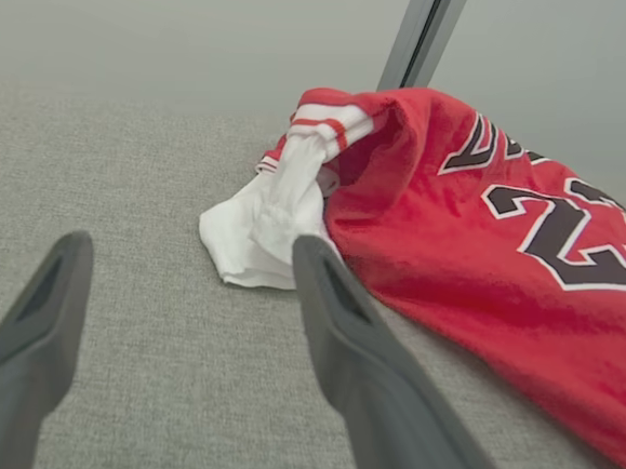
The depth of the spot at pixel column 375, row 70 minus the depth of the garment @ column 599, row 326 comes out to 19 inches.
